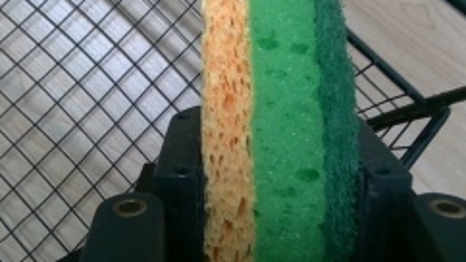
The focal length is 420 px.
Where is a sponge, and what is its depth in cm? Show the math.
Location: (280, 118)
Opposite edges: (205, 162), (357, 162)
Apparent span = 357 − 205 = 152 px
Actual span ≈ 2.7 cm
Distance from the camera = focal length × actual span / apparent span = 420 × 2.7 / 152 = 7.5 cm
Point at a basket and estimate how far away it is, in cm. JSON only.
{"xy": [10, 27], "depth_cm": 19.5}
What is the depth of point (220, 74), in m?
0.077
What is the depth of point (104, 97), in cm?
19.2
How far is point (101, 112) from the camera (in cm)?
19.1
